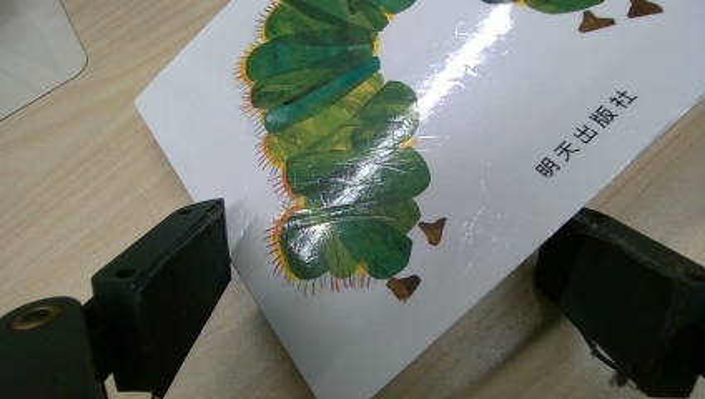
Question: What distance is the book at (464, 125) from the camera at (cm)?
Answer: The distance from the camera to the book at (464, 125) is 8.8 cm.

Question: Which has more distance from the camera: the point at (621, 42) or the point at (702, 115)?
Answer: As for the point at (702, 115) and the point at (621, 42), the farther away is the point at (702, 115).

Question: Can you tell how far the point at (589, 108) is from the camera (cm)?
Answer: The point at (589, 108) lies at roughly 8.0 cm from the camera.

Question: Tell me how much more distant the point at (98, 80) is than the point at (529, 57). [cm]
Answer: Compared with the point at (529, 57), the point at (98, 80) is farther from the lens by 7.9 cm.

